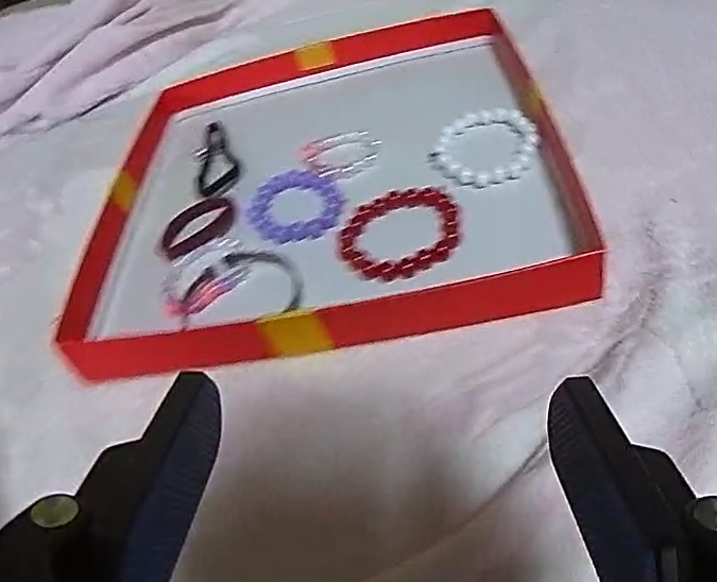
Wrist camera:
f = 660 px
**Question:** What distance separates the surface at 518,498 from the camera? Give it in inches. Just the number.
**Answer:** 8.8

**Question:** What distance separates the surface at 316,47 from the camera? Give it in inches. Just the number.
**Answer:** 18.2

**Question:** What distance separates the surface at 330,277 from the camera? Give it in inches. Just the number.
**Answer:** 12.8

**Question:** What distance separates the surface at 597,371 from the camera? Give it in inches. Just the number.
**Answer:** 9.8

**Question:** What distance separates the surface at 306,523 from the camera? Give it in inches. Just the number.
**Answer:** 9.5

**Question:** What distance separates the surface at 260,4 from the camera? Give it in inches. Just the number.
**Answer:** 26.3

